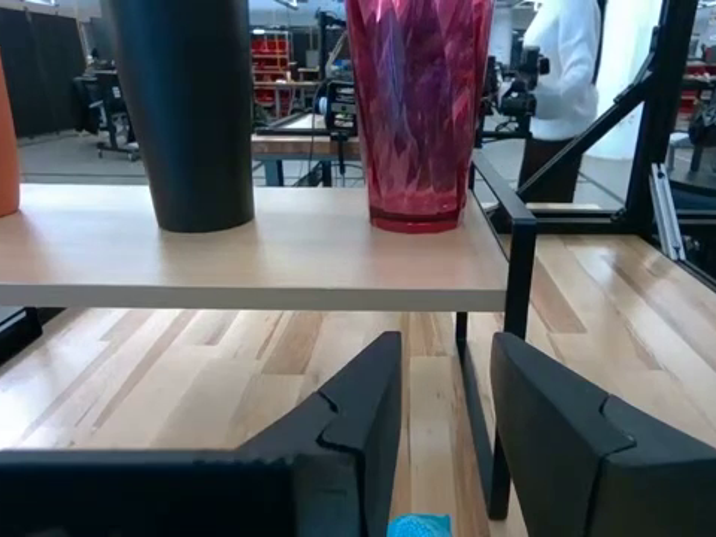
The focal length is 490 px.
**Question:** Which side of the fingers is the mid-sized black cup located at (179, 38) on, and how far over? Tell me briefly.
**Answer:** Looks like 12.8 cm to the left.

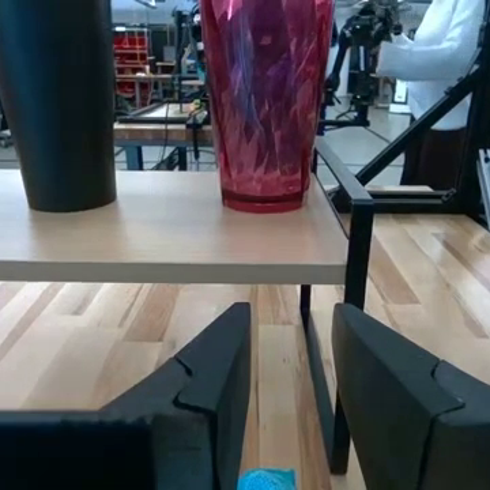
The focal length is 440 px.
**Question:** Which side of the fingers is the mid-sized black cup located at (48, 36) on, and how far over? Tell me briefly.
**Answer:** Looks like 12.8 cm to the left.

